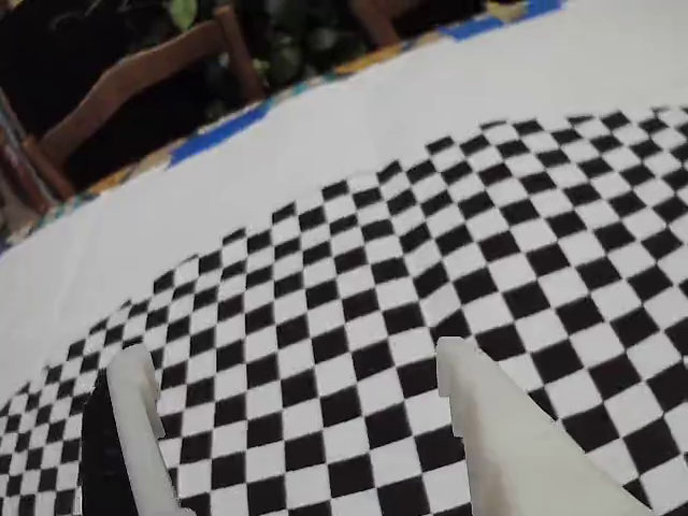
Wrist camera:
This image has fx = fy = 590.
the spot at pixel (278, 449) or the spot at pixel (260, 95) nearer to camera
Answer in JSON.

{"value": "spot at pixel (278, 449)"}

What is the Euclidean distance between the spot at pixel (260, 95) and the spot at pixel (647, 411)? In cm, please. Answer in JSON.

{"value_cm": 75.4}

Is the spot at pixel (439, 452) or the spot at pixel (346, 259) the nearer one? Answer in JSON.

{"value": "spot at pixel (439, 452)"}

